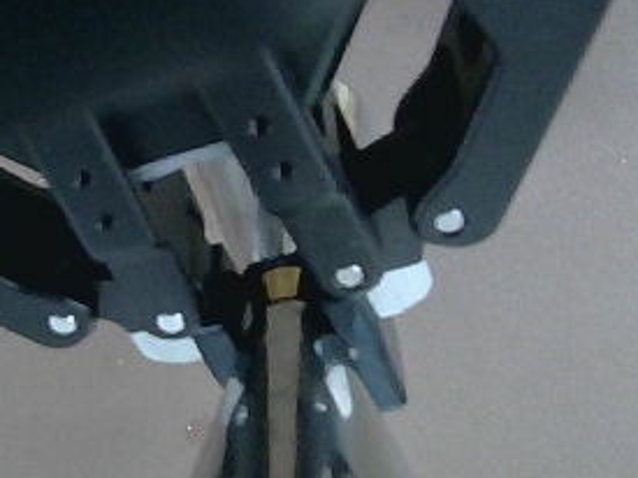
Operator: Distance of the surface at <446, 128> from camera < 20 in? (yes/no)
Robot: yes
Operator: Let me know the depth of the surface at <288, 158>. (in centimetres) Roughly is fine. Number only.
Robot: 15
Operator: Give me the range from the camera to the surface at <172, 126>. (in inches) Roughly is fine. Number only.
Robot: 6
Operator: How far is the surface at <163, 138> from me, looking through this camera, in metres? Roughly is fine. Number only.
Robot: 0.16
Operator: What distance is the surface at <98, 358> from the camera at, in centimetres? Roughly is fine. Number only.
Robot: 36
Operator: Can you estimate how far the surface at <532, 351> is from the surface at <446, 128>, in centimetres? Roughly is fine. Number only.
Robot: 22
